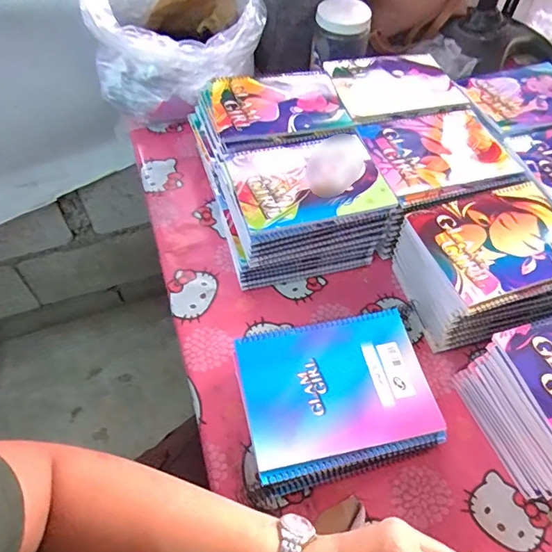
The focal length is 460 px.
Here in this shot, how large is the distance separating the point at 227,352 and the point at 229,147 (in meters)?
0.298

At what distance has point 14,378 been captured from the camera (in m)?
1.256

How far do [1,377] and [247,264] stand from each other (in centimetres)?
99.4

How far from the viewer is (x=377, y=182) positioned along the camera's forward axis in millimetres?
623

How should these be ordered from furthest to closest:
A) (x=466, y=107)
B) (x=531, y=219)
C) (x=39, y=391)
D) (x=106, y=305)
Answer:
(x=106, y=305)
(x=39, y=391)
(x=466, y=107)
(x=531, y=219)

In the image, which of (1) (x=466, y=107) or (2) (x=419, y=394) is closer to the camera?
(2) (x=419, y=394)

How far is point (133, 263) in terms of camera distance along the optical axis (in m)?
1.304

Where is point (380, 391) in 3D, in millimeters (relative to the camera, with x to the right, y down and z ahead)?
(113, 125, 493)

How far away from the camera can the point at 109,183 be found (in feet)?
3.610

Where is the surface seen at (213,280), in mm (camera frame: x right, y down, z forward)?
(-90, 7, 667)

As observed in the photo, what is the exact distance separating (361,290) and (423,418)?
0.229 metres

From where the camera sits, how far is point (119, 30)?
0.758 meters

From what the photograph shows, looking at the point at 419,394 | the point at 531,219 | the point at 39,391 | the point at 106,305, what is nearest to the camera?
the point at 419,394

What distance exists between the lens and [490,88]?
768 millimetres

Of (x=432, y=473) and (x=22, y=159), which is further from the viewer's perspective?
(x=22, y=159)

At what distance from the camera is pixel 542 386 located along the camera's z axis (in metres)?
0.460

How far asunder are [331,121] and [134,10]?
42.2 cm

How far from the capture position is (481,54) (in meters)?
0.975

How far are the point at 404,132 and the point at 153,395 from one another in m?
0.977

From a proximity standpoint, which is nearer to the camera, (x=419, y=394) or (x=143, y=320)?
(x=419, y=394)

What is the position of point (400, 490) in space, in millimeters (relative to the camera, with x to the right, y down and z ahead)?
(139, 241, 507)

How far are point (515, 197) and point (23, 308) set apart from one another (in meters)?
1.248

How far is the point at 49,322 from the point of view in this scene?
1.366m
